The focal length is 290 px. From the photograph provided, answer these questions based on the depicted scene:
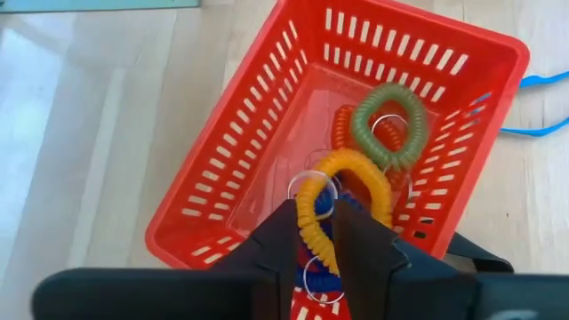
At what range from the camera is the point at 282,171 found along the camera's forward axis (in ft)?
0.594

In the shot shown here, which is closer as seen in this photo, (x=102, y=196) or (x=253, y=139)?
(x=253, y=139)

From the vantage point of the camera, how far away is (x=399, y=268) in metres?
0.059

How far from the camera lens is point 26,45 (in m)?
0.242

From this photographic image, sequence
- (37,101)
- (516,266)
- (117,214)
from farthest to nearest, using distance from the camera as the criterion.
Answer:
(37,101) > (117,214) > (516,266)

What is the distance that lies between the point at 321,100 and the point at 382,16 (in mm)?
62

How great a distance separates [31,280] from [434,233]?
254 mm

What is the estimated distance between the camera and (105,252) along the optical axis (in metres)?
0.192

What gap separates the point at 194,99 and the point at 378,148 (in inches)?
5.20

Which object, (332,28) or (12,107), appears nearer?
(332,28)

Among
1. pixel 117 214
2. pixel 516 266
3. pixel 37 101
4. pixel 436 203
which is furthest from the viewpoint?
pixel 37 101

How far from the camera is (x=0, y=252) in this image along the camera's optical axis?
20.5 cm

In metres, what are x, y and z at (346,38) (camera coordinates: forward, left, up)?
(0.161, -0.033, 0.070)

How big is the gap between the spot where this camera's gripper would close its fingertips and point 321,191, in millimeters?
26

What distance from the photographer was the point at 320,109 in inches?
7.29

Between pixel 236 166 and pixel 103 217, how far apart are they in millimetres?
109

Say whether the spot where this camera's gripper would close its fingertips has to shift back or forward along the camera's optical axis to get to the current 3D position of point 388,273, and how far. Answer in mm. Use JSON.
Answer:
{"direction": "back", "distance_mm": 50}

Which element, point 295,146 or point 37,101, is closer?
point 295,146

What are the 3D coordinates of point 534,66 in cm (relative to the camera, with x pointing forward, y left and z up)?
(17.0, -14.8, 5.8)

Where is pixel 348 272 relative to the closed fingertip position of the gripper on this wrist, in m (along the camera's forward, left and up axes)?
(-0.024, -0.008, -0.013)

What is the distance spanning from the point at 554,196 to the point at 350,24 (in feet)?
0.482

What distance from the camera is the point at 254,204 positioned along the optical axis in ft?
0.588

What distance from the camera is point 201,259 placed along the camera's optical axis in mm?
133

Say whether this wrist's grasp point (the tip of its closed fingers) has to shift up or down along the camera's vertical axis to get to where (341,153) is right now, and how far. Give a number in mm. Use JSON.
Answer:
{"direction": "up", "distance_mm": 24}

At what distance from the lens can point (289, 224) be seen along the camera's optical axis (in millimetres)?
83

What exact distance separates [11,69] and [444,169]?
0.333 metres

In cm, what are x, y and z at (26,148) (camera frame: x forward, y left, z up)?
(22.0, 20.2, 1.2)
